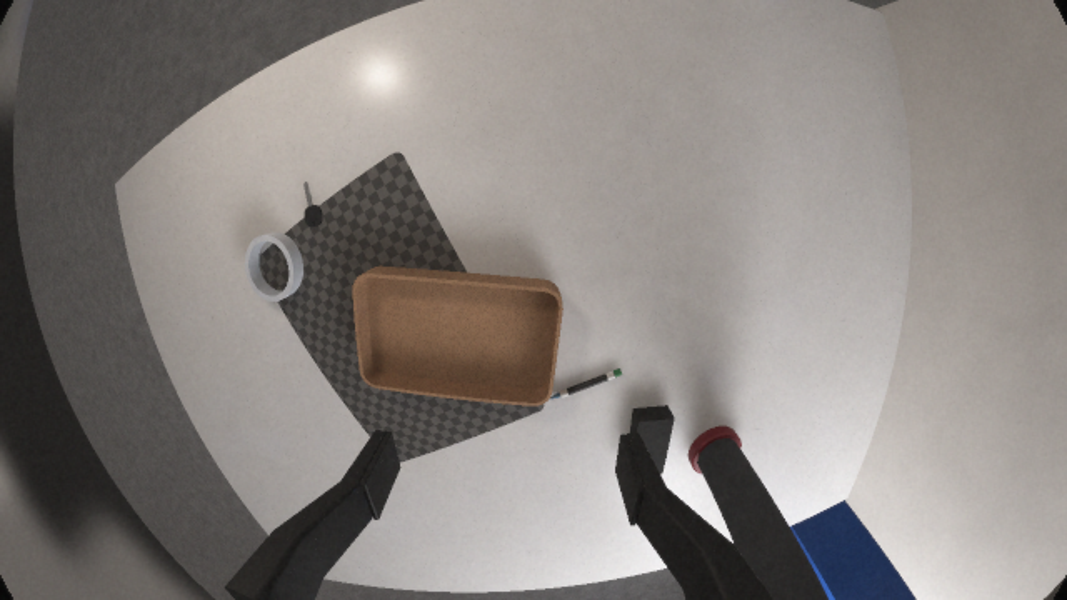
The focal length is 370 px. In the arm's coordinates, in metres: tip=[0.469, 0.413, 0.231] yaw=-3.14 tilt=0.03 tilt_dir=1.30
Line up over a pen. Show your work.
Pen: pixel (587, 384)
Spot straight below the gripper: (524, 265)
Gap right in the image ≈ 0.082 m
Gap up in the image ≈ -0.155 m
Image right, in the arm's axes = (cos(yaw), sin(yaw)) = (cos(-3.14), sin(-3.14)) = (-1.000, -0.002)
Image up, in the arm's axes = (-sin(yaw), cos(yaw)) = (0.002, -1.000)
Move = gap right × image right + gap up × image up = 0.082 × (-1.000, -0.002) + (-0.155) × (0.002, -1.000) = (-0.082, 0.155) m
Goal = tip + move = (0.469, 0.413) + (-0.082, 0.155) = (0.387, 0.568) m
Distance to move = √((-0.082)² + 0.155²) = 0.175 m
Lined up before moving (within 0.02 m)? 0.175 ≥ 0.02, so no
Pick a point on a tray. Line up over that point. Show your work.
Tray: pixel (457, 334)
Spot straight below the gripper: (524, 265)
Gap right in the image ≈ -0.084 m
Gap up in the image ≈ -0.086 m
Image right, in the arm's axes = (cos(yaw), sin(yaw)) = (cos(-3.14), sin(-3.14)) = (-1.000, -0.002)
Image up, in the arm's axes = (-sin(yaw), cos(yaw)) = (0.002, -1.000)
Move = gap right × image right + gap up × image up = -0.084 × (-1.000, -0.002) + (-0.086) × (0.002, -1.000) = (0.084, 0.086) m
Goal = tip + move = (0.469, 0.413) + (0.084, 0.086) = (0.553, 0.499) m
Distance to move = √(0.084² + 0.086²) = 0.120 m
Lined up before moving (within 0.02 m)? 0.120 ≥ 0.02, so no
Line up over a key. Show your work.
Key: pixel (312, 209)
Spot straight below the gripper: (524, 265)
Gap right in the image ≈ -0.271 m
Gap up in the image ≈ 0.080 m
Image right, in the arm's axes = (cos(yaw), sin(yaw)) = (cos(-3.14), sin(-3.14)) = (-1.000, -0.002)
Image up, in the arm's axes = (-sin(yaw), cos(yaw)) = (0.002, -1.000)
Move = gap right × image right + gap up × image up = -0.271 × (-1.000, -0.002) + 0.080 × (0.002, -1.000) = (0.271, -0.079) m
Goal = tip + move = (0.469, 0.413) + (0.271, -0.079) = (0.740, 0.334) m
Distance to move = √(0.271² + (-0.079)²) = 0.282 m
Lined up before moving (within 0.02 m)? 0.282 ≥ 0.02, so no
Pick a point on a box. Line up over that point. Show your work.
Box: pixel (654, 430)
Spot straight below the gripper: (524, 265)
Gap right in the image ≈ 0.177 m
Gap up in the image ≈ -0.220 m
Image right, in the arm's axes = (cos(yaw), sin(yaw)) = (cos(-3.14), sin(-3.14)) = (-1.000, -0.002)
Image up, in the arm's axes = (-sin(yaw), cos(yaw)) = (0.002, -1.000)
Move = gap right × image right + gap up × image up = 0.177 × (-1.000, -0.002) + (-0.220) × (0.002, -1.000) = (-0.177, 0.220) m
Goal = tip + move = (0.469, 0.413) + (-0.177, 0.220) = (0.292, 0.633) m
Distance to move = √((-0.177)² + 0.220²) = 0.282 m
Lined up before moving (within 0.02 m)? 0.282 ≥ 0.02, so no
